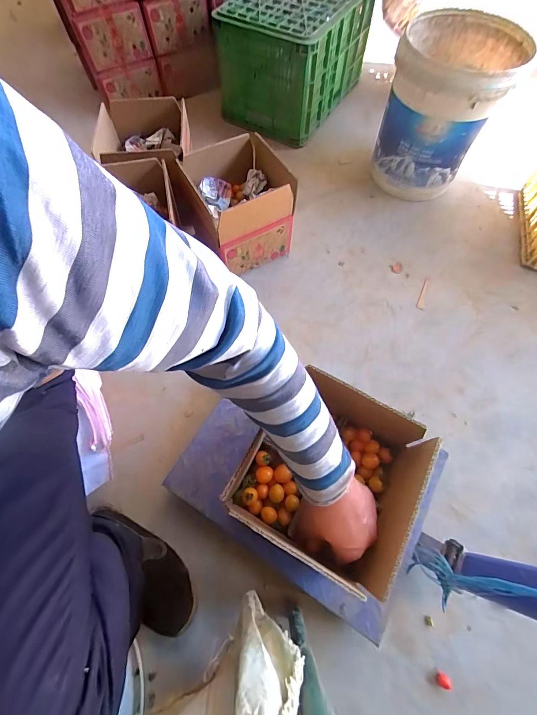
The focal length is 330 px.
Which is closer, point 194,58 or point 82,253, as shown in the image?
point 82,253

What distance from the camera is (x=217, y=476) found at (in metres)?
0.655

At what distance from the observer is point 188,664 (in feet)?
1.985

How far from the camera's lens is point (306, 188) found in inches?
40.71

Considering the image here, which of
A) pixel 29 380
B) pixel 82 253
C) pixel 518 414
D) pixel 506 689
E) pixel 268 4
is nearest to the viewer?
pixel 82 253

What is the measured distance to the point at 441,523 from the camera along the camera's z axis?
0.682m

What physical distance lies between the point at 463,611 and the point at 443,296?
2.207ft

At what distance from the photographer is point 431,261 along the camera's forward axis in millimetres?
925

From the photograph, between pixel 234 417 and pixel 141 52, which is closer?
pixel 234 417

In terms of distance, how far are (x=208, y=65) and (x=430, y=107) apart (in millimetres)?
818

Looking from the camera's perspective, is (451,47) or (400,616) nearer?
(400,616)

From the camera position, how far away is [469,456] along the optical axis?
2.423ft

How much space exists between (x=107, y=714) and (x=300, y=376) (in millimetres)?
306

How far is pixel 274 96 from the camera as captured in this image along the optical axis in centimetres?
103.3

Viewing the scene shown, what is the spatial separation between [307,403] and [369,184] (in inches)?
38.22

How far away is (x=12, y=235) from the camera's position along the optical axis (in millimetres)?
133

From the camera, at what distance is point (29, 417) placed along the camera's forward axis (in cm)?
36.4

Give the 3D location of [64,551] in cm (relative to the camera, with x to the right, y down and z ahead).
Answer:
(-18.0, 17.0, 30.3)

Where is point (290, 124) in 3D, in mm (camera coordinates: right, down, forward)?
(73, -773, 1059)

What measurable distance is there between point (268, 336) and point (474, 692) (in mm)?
723

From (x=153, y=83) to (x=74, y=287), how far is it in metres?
1.392

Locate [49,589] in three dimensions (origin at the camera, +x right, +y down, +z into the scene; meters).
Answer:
(-0.177, 0.186, 0.279)

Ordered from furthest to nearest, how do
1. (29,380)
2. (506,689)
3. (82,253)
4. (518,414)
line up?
(518,414) → (506,689) → (29,380) → (82,253)
